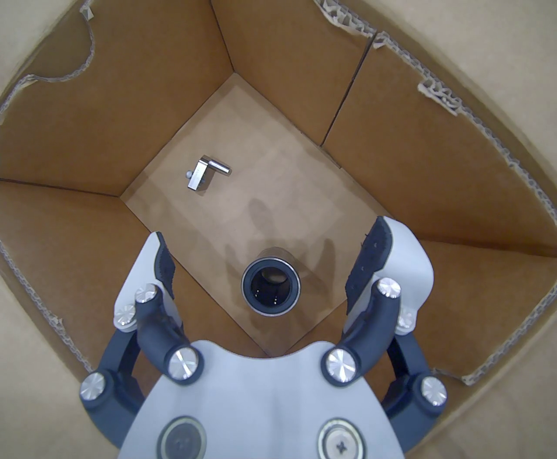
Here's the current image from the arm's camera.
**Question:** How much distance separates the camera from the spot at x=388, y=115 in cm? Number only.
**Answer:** 12.2

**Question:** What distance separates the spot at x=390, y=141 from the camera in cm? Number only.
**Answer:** 13.8

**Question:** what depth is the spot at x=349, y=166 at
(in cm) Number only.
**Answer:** 22.0

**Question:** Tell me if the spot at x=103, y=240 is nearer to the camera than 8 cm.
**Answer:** no

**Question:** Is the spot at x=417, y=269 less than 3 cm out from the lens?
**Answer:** no

